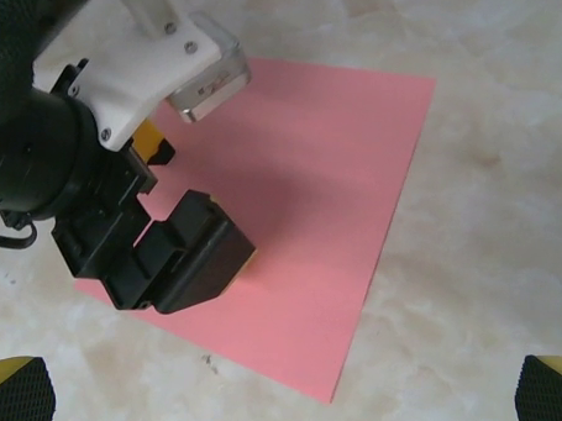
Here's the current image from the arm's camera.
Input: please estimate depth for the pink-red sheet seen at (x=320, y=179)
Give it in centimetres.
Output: Approximately 29.8 cm.
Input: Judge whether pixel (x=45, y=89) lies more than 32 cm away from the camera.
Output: Yes.
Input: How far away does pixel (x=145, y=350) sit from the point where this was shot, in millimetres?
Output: Approximately 303 mm.
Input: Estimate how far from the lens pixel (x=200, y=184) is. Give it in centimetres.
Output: Approximately 33.0 cm.
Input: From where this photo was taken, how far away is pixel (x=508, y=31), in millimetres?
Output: Approximately 286 mm.
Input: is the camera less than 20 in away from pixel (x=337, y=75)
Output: Yes.
